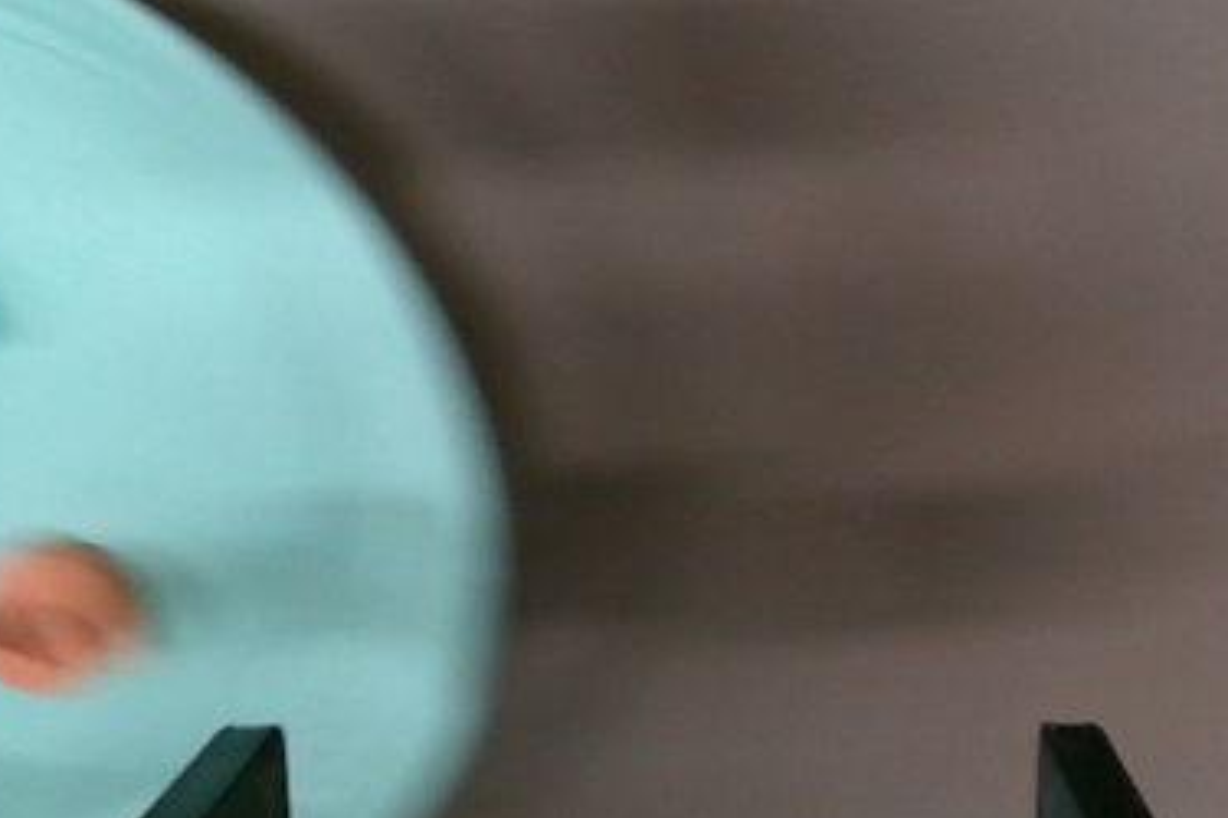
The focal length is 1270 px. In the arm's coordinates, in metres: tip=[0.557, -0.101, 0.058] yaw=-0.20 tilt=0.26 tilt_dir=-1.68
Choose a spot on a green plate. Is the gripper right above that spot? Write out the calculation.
Green plate: at (185, 423)
Where the gripper would land: (678, 505)
Error right in the image ≈ -0.079 m
Error up in the image ≈ 0.023 m
Image right, in the arm's axes = (cos(yaw), sin(yaw)) = (cos(-0.20), sin(-0.20)) = (0.980, -0.199)
Image up, in the arm's axes = (-sin(yaw), cos(yaw)) = (0.199, 0.980)
Move = error right × image right + error up × image up = -0.079 × (0.980, -0.199) + 0.023 × (0.199, 0.980) = (-0.073, 0.038) m
Goal = tip + move = (0.557, -0.101) + (-0.073, 0.038) = (0.484, -0.063) m
Distance to move = √((-0.073)² + 0.038²) = 0.082 m
Lined up (within 0.02 m)? 0.082 ≥ 0.02, so no
